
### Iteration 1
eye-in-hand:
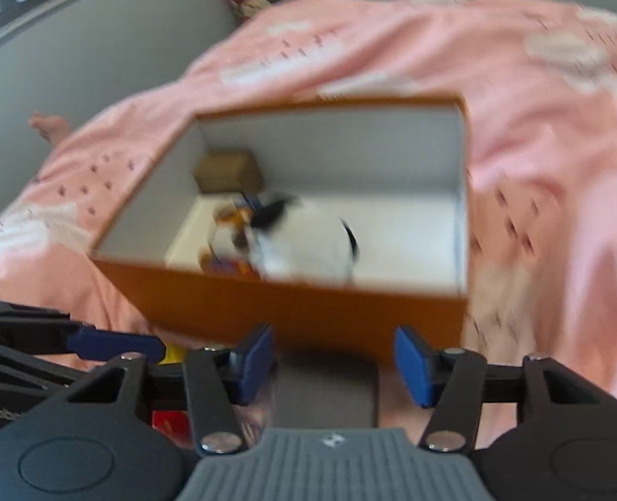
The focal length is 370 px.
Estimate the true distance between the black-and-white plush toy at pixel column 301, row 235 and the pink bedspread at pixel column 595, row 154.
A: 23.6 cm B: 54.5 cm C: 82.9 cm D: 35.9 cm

D

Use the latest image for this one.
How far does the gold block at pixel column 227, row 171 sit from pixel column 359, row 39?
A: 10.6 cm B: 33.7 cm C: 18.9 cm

B

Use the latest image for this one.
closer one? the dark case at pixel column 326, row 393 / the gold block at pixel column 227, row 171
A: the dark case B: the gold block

A


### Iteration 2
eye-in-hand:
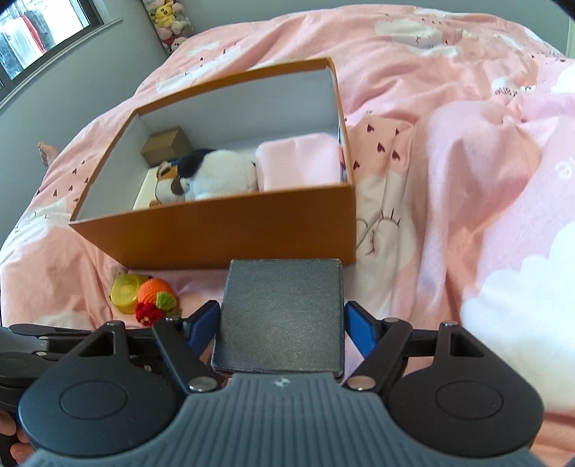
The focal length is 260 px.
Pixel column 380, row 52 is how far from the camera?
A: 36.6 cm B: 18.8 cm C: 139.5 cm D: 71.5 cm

A

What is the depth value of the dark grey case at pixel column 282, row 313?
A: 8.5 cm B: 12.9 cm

B

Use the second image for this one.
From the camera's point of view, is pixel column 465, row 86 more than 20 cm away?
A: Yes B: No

A

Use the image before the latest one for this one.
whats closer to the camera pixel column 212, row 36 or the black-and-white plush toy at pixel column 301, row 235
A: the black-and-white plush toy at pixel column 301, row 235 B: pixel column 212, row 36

A

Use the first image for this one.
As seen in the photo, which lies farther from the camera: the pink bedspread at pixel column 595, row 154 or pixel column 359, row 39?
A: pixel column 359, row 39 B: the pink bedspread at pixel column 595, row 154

A

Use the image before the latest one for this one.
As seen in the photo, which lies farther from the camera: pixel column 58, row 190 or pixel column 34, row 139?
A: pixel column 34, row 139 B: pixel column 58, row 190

A

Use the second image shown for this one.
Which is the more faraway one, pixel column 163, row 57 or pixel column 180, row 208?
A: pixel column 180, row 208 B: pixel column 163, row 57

B

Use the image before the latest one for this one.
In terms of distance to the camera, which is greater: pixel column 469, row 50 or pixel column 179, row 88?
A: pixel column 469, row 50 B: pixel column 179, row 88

B

